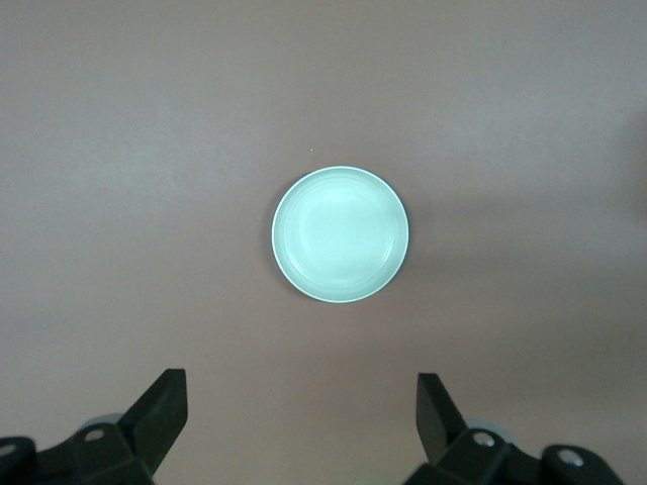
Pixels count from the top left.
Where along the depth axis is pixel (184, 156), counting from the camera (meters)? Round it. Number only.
0.52
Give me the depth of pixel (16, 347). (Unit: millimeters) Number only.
559
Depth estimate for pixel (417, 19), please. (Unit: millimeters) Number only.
493
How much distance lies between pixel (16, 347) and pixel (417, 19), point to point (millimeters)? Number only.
708
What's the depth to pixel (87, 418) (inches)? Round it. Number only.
24
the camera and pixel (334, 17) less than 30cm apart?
No.
